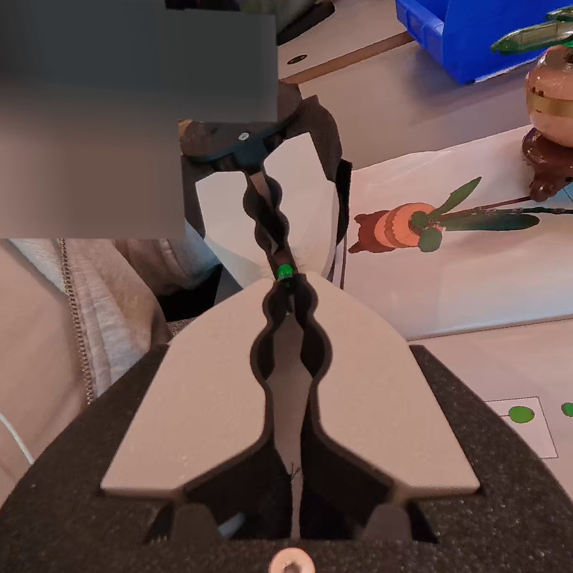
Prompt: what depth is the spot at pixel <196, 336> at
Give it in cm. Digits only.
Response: 10

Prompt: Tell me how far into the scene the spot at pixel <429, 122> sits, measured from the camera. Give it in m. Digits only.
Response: 0.38

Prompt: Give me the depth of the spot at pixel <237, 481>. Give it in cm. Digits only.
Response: 7

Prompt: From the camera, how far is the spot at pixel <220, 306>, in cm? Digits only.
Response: 11

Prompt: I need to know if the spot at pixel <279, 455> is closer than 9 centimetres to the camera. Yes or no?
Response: no

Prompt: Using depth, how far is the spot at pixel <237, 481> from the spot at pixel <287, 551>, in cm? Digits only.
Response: 2

